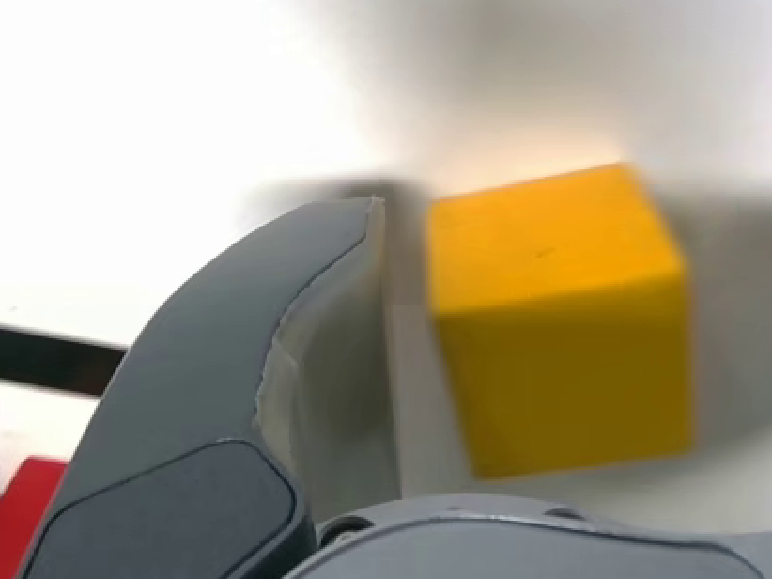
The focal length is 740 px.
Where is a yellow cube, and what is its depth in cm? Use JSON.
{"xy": [556, 314], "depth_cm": 11.3}
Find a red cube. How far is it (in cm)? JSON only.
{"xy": [4, 549], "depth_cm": 17.2}
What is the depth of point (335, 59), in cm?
13.7
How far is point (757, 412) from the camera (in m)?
0.176
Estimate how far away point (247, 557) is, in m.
0.064
